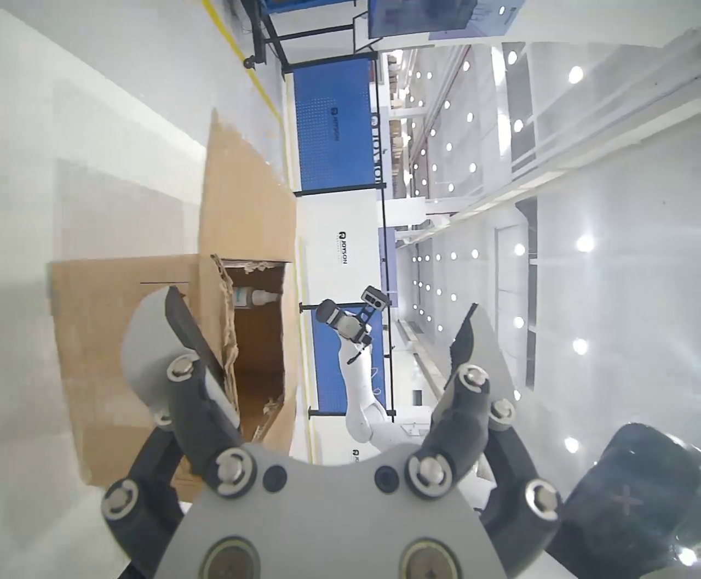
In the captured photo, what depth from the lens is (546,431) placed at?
4179mm

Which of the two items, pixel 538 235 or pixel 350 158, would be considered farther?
pixel 538 235

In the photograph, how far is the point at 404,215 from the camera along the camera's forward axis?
564.4cm

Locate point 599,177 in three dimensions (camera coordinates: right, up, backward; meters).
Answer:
(3.633, 1.600, -3.322)

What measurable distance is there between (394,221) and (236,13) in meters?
4.357

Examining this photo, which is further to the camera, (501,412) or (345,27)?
(345,27)

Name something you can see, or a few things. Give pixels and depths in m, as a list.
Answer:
- box [93,344]: 0.227 m
- small bottle [251,296]: 0.447 m

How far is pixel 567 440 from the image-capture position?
12.733ft

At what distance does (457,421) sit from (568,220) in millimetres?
5384

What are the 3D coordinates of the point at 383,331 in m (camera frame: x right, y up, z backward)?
(0.570, -0.444, -3.086)

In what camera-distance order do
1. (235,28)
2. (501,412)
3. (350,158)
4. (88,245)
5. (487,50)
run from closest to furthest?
1. (501,412)
2. (88,245)
3. (235,28)
4. (350,158)
5. (487,50)

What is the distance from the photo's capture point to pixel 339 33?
2.631m

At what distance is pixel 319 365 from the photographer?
3.226 meters

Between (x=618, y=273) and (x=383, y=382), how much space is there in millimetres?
3435

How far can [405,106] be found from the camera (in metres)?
6.389

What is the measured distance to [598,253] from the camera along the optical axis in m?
3.471

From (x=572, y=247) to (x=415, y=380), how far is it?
448.6 cm

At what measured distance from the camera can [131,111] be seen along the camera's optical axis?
0.317 m
